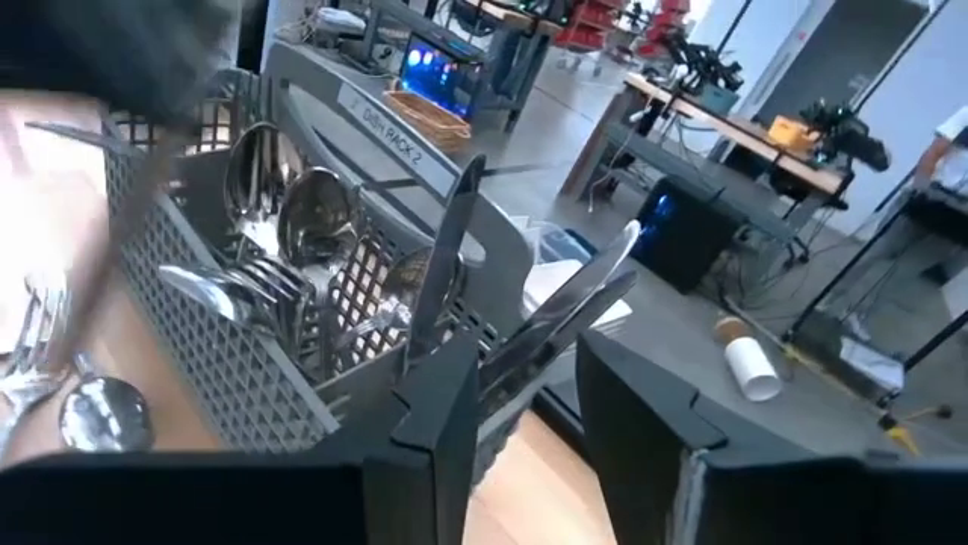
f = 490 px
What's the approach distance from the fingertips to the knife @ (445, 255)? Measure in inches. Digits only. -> 5.0
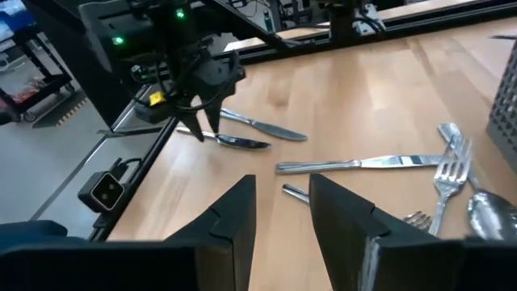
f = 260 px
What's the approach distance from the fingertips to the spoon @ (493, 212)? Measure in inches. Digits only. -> 4.4
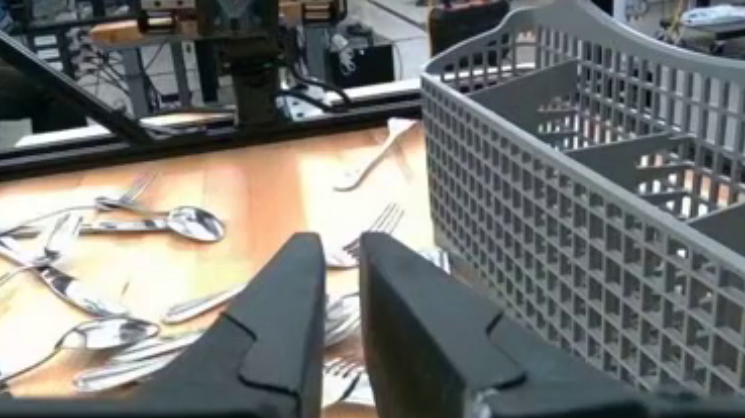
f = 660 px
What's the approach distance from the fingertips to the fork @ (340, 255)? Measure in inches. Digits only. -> 12.2
